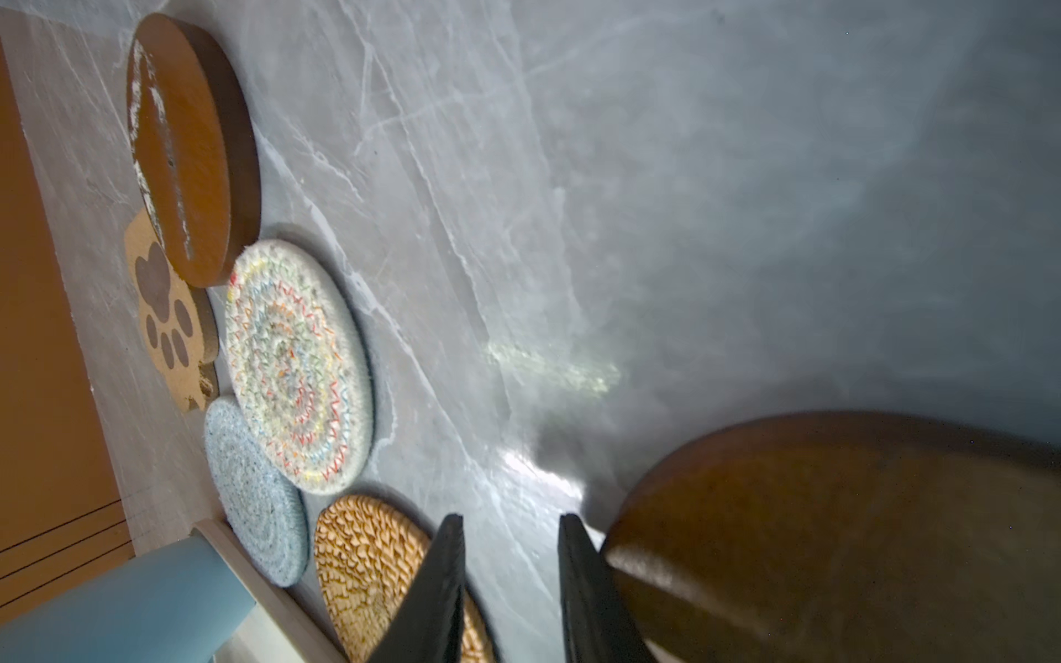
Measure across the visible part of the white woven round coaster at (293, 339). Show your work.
Actual size ~ 10.1 cm
Edges: (269, 239), (327, 494)
Apparent size = sqrt((327 - 269)**2 + (494 - 239)**2) = 262 px
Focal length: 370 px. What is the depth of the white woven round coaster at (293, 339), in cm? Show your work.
Depth = focal length * actual size / apparent size = 370 * 10.1 / 262 = 14.3 cm
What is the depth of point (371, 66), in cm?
11.0
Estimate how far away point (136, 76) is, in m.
0.17
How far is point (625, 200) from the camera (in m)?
0.08
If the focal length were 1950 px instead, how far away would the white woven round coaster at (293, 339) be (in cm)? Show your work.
Depth = focal length * actual size / apparent size = 1950 * 10.1 / 262 = 75.2 cm
